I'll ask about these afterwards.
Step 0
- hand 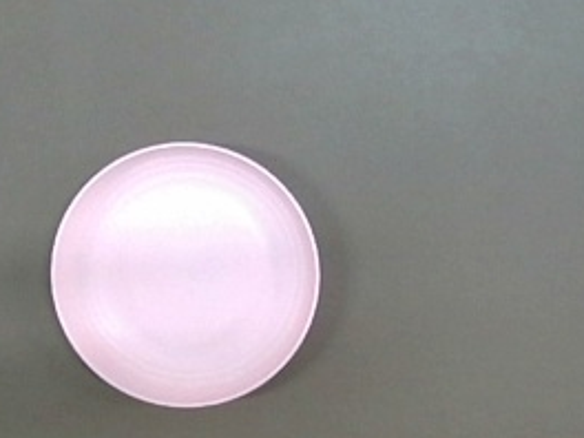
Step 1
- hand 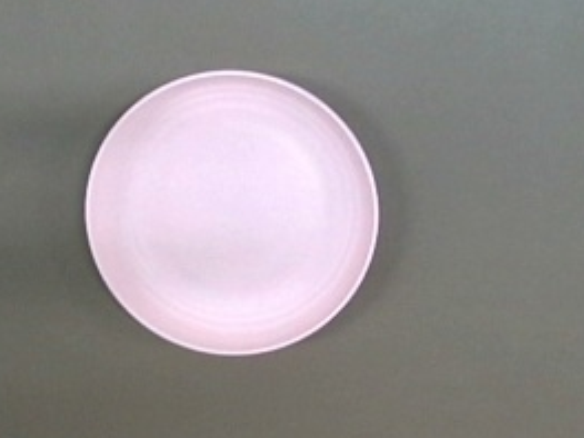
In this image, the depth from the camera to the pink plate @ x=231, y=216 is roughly 595 millimeters.
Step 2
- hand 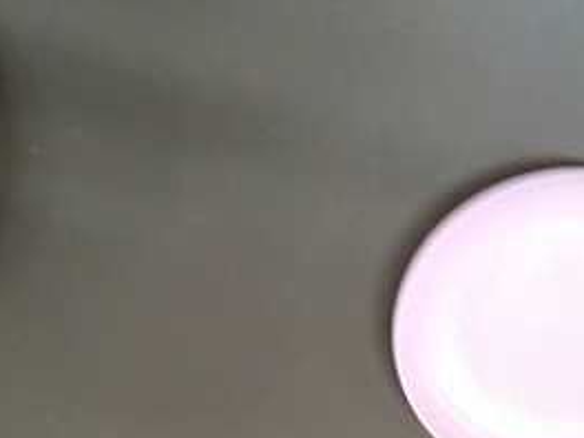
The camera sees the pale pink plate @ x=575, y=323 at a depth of 484 millimeters.
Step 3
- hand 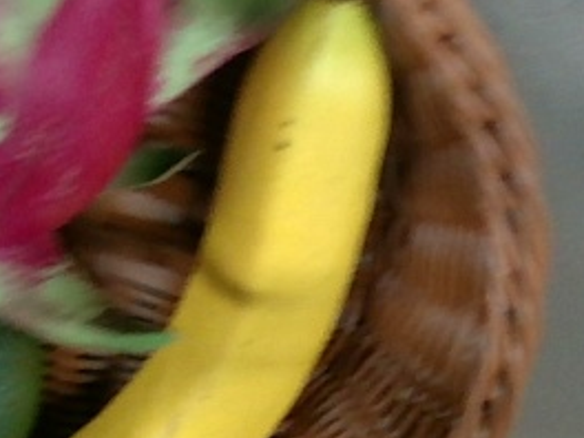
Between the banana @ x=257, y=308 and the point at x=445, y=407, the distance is 60 millimeters.
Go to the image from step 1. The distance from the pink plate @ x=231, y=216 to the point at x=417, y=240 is 131 millimeters.
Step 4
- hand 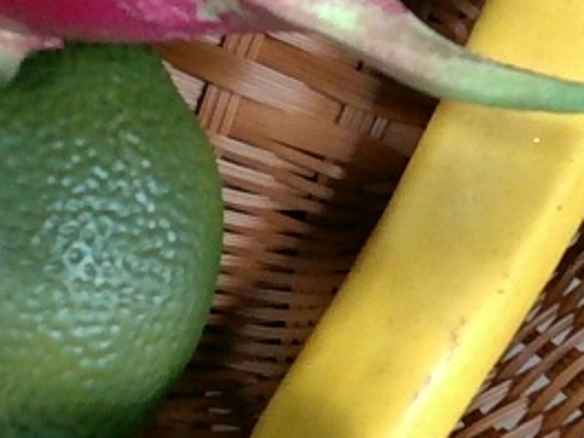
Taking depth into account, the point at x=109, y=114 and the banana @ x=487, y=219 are 75 millimeters apart.
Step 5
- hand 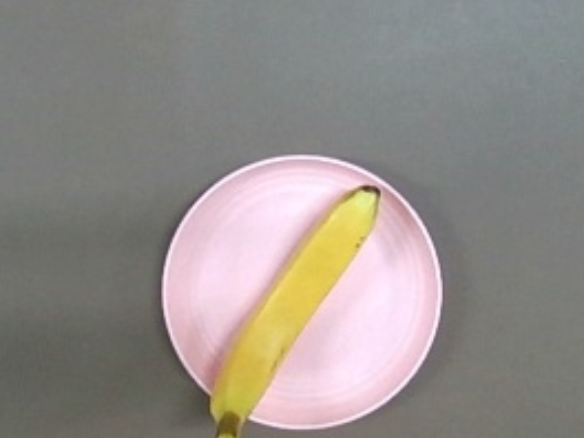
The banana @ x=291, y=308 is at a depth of 593 millimeters.
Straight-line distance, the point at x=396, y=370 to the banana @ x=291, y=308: 94 millimeters.
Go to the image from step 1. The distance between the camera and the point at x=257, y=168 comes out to 587 millimeters.
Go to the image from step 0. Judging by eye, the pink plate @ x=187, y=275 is 650 millimeters from the camera.
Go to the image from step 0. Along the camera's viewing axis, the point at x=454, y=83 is 637 millimeters out.
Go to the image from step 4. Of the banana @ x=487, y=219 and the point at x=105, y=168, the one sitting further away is the banana @ x=487, y=219.
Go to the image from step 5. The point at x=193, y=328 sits 624 millimeters from the camera.
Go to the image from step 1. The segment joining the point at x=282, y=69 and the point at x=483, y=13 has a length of 140 millimeters.
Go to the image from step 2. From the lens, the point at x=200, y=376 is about 539 millimeters away.
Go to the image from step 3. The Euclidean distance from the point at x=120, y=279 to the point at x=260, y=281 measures 66 millimeters.
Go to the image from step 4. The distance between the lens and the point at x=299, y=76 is 196 millimeters.
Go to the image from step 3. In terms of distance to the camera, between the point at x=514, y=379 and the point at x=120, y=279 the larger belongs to the point at x=120, y=279.
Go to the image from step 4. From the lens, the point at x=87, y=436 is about 154 millimeters away.
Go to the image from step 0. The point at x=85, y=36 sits 638 millimeters from the camera.
